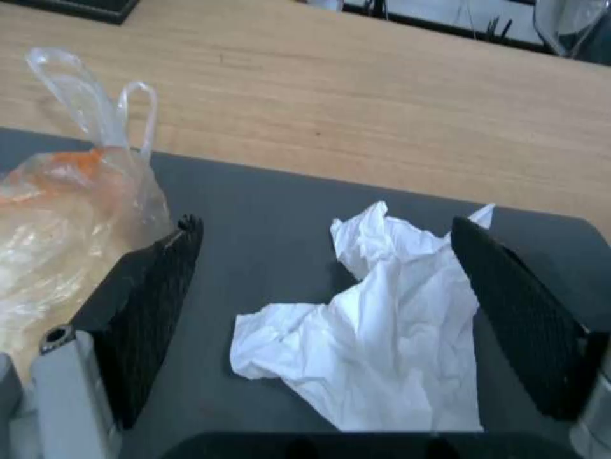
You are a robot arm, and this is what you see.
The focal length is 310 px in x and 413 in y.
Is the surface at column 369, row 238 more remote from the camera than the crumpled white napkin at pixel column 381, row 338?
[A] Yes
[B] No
A
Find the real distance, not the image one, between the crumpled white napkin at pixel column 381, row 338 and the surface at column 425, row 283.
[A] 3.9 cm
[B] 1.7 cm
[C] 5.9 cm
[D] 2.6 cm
A
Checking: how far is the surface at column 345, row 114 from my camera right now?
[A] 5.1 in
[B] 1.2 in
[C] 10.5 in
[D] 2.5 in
C
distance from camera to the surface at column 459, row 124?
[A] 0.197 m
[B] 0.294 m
B
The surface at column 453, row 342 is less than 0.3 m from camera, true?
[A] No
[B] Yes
B
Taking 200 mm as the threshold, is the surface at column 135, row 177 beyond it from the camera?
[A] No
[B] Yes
A
